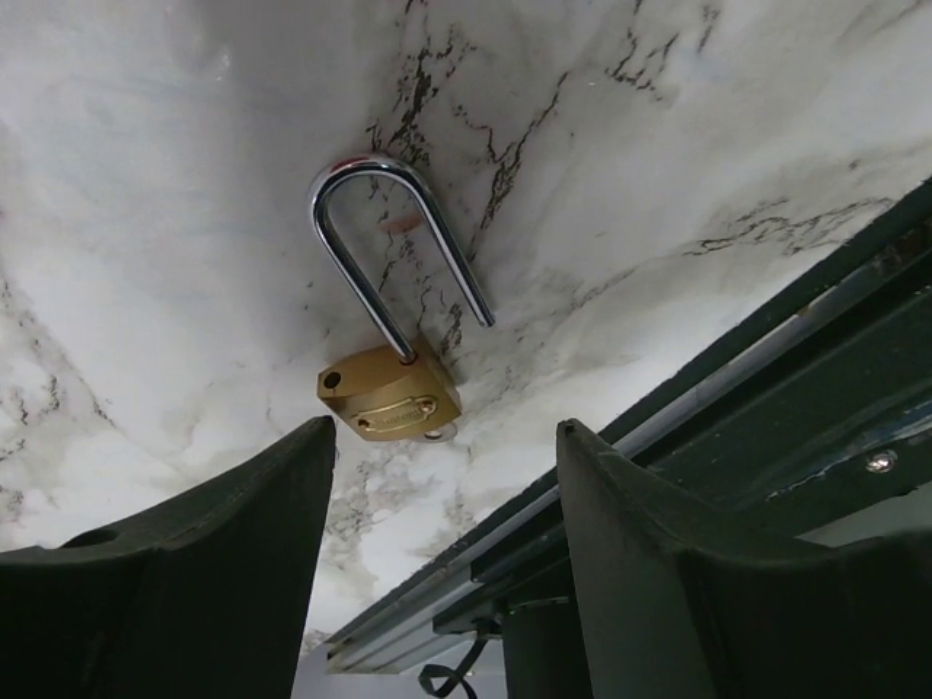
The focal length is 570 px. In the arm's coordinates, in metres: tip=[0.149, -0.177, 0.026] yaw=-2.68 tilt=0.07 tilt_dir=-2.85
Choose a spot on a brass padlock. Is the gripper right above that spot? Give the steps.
Brass padlock: pixel (389, 392)
Going straight down, the gripper lands at: (444, 414)
Error right in the picture ≈ -0.013 m
Error up in the picture ≈ 0.013 m
Picture right, in the arm's axes = (cos(yaw), sin(yaw)) = (cos(-2.68), sin(-2.68)) = (-0.895, -0.445)
Picture up, in the arm's axes = (-sin(yaw), cos(yaw)) = (0.445, -0.895)
Move = error right × picture right + error up × picture up = -0.013 × (-0.895, -0.445) + 0.013 × (0.445, -0.895) = (0.017, -0.006) m
Goal = tip + move = (0.149, -0.177) + (0.017, -0.006) = (0.166, -0.183) m
Distance to move = √(0.017² + (-0.006)²) = 0.018 m
Lined up (within 0.02 m)? 0.018 < 0.02, so yes
